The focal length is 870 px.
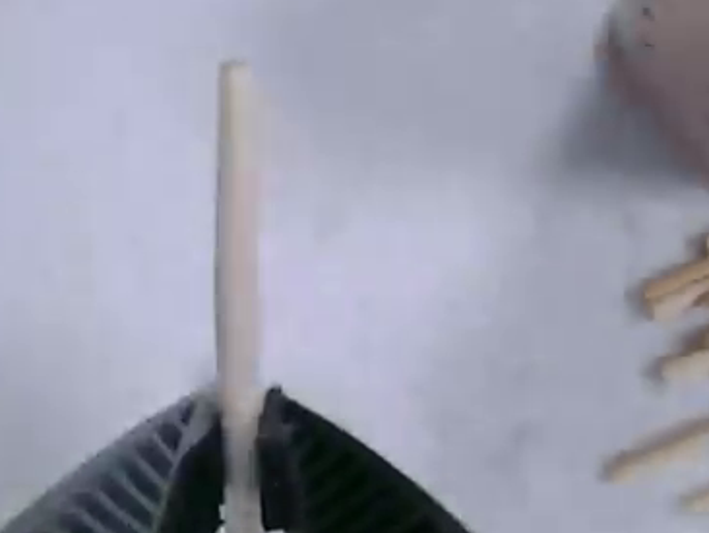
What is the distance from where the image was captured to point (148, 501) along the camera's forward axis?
10.4cm

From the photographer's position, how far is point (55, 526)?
0.321 ft

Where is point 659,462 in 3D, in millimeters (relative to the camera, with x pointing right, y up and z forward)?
(82, -53, 245)

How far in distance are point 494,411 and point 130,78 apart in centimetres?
16.8

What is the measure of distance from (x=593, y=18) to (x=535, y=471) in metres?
0.134

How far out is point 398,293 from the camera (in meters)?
0.270

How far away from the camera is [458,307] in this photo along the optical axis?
10.44 inches

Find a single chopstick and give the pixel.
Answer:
(233,227)

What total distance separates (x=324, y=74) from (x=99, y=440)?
14.3 centimetres

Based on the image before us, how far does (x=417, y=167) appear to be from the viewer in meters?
0.275

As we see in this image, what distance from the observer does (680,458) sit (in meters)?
0.244

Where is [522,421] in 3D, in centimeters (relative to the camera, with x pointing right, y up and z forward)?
(4.8, -4.4, 25.6)

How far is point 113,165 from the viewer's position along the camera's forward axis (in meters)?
0.302

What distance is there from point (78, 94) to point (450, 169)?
0.454 feet

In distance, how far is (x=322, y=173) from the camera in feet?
0.926
